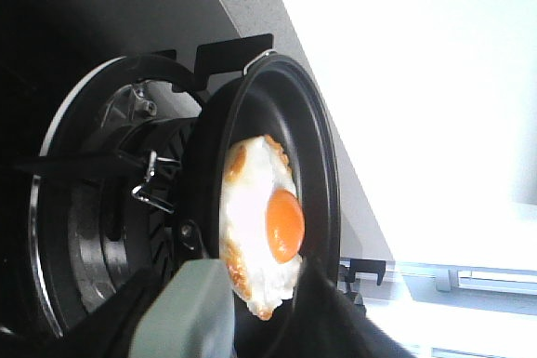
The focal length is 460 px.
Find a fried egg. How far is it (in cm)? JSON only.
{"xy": [261, 216], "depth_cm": 23.6}
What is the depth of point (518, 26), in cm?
42.6
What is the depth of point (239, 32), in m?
0.373
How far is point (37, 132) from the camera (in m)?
0.199
